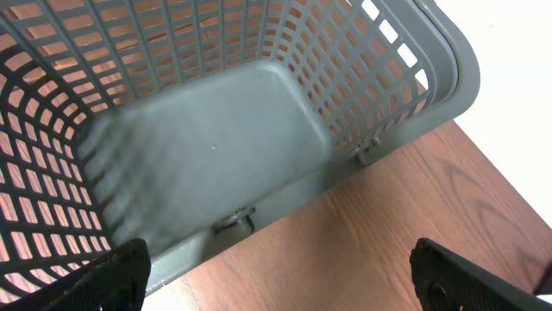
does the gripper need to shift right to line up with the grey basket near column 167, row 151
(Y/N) N
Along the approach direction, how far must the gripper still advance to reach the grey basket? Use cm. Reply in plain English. 32.7 cm along the approach axis.
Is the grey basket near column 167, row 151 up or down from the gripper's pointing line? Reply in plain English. Shift down.
